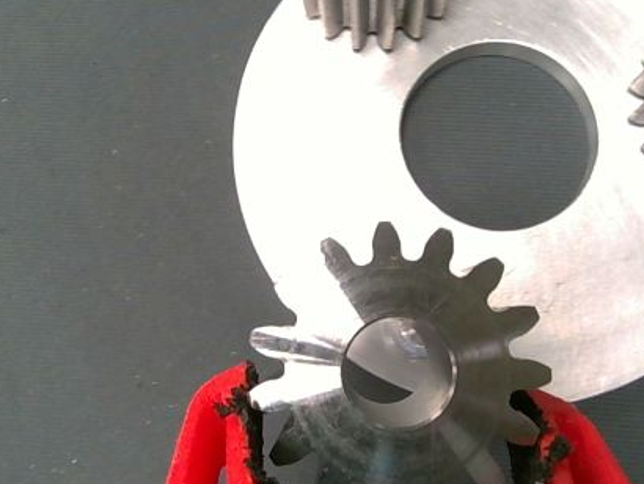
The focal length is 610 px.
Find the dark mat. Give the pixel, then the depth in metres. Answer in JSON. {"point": [0, 178], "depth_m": 0.167}
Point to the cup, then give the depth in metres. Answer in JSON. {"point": null, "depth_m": null}
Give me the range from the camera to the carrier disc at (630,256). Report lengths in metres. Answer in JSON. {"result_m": 0.150}
